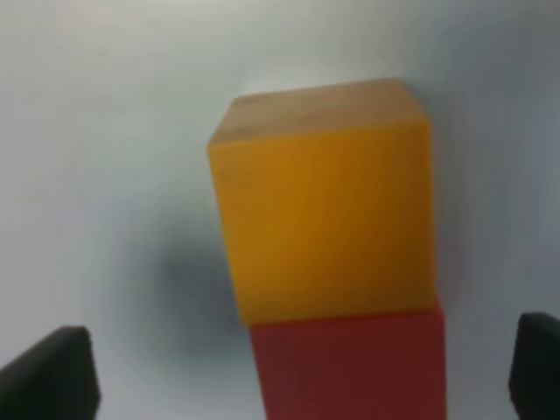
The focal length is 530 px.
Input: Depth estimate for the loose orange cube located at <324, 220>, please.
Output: 10.6cm
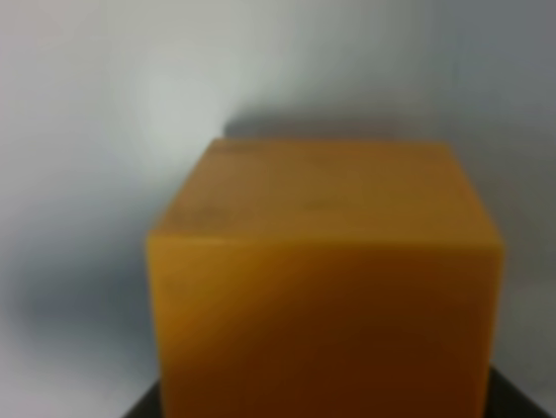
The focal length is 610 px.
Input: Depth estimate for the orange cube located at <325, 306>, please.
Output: 8.4cm
